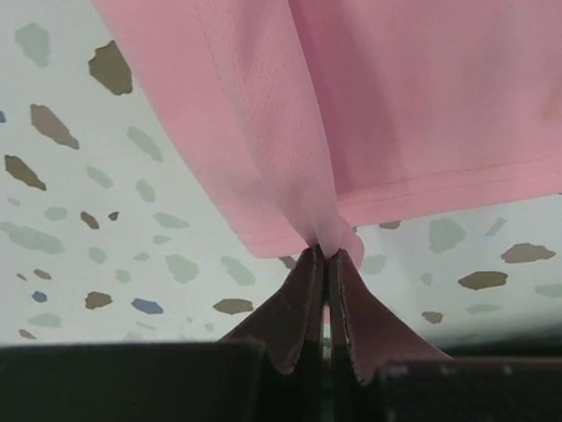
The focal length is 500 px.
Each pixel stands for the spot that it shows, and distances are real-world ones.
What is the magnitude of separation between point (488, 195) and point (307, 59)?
0.084 meters

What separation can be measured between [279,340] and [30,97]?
14.8 centimetres

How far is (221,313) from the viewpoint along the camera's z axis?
0.255 meters

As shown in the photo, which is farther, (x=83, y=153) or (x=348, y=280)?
(x=83, y=153)

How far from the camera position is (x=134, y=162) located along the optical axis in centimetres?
19.5

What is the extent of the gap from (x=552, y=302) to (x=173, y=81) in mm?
185

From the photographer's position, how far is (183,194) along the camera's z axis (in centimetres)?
20.3

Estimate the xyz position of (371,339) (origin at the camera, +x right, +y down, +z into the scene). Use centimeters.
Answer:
(1.5, 2.1, 7.9)

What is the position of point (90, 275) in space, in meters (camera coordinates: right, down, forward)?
(-0.091, 0.031, 0.249)

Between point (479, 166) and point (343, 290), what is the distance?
0.094 m

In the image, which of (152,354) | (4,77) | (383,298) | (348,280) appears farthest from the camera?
(383,298)

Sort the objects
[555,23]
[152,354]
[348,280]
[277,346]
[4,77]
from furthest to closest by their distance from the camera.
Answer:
[4,77] > [555,23] > [348,280] > [277,346] > [152,354]

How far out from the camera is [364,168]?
0.178 meters

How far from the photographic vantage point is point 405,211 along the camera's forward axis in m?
0.188

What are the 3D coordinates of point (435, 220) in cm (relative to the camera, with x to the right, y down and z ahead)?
(6.1, 0.4, 19.1)

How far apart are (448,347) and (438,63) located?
6.14 inches

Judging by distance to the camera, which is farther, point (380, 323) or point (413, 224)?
point (413, 224)

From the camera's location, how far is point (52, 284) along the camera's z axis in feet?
0.850

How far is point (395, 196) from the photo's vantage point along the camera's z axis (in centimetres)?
18.4

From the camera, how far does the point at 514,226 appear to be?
0.187 m

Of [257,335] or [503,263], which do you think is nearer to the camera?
[257,335]

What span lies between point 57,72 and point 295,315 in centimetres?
13.1

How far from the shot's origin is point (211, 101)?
16.6 cm
